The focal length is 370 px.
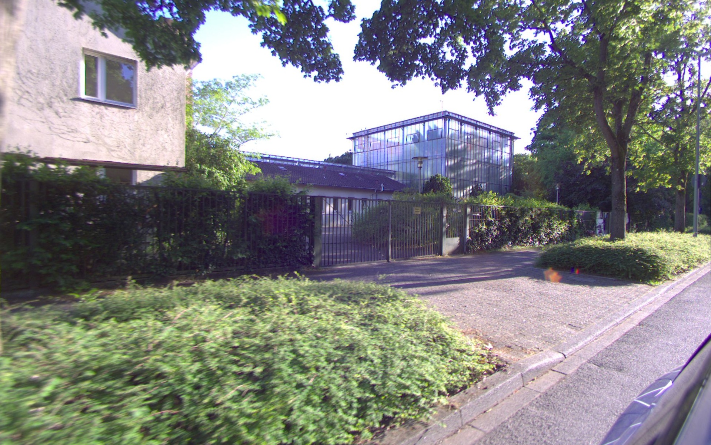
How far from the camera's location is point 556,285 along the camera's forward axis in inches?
295

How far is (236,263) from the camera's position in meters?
7.45

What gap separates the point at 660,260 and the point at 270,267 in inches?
360

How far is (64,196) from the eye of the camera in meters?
5.62

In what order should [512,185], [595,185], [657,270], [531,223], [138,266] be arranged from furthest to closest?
[512,185]
[595,185]
[531,223]
[657,270]
[138,266]

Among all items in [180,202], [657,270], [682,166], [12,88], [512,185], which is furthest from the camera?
[512,185]

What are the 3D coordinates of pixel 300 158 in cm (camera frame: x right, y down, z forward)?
(-476, -549, 3494)

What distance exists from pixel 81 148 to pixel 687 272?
16444mm

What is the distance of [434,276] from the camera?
828 centimetres

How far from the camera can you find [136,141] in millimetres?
10966

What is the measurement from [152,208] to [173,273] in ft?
3.83

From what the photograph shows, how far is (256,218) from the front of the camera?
7744 mm

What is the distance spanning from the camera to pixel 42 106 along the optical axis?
955cm

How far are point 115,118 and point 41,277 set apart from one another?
6.68 metres

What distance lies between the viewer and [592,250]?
30.7ft

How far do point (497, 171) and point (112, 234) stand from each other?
45.2 metres

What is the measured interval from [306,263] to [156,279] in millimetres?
3135

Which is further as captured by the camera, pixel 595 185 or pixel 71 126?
pixel 595 185

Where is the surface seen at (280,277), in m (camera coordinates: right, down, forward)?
(-1.43, 1.16, 7.53)

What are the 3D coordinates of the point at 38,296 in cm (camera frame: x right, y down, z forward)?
(-457, 110, 537)

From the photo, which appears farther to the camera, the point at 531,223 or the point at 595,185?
the point at 595,185

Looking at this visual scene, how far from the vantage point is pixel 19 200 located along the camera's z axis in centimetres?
541
